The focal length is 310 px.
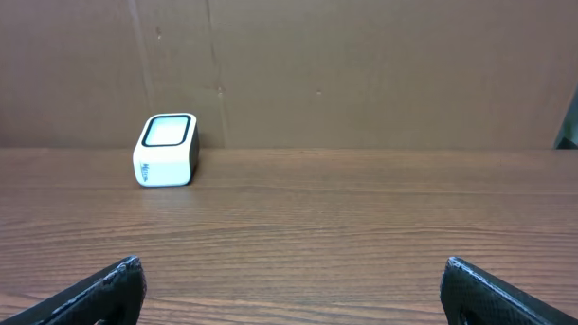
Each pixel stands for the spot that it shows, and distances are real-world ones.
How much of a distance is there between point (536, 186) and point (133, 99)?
74.6 cm

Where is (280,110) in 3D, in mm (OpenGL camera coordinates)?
(-16, 104, -613)

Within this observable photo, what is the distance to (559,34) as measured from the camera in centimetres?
51.9

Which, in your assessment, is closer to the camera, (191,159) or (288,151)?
(191,159)

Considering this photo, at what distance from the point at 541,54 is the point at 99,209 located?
0.775 metres

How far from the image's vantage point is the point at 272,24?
544 mm

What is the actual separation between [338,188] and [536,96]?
0.426 m

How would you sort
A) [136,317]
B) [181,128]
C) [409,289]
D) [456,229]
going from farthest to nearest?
[181,128] → [456,229] → [409,289] → [136,317]

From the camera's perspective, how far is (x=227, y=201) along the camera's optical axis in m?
0.466

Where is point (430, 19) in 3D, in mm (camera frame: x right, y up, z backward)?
(244, 246, -522)

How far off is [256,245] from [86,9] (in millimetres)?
534

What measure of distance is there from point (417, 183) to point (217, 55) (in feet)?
1.387

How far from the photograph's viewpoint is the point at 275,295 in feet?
1.009

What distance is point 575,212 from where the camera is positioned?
419 mm

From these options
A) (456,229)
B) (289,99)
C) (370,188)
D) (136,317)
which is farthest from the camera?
(289,99)

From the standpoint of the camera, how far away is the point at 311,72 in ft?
1.890

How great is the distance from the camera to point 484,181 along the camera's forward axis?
50.2cm

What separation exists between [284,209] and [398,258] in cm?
16.5

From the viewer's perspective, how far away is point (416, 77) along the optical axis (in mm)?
566

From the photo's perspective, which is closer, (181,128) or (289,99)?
(181,128)

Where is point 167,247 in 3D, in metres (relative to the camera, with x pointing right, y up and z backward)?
(-0.148, -0.104, -0.374)

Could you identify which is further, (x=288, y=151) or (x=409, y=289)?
(x=288, y=151)

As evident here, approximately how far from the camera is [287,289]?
1.027ft
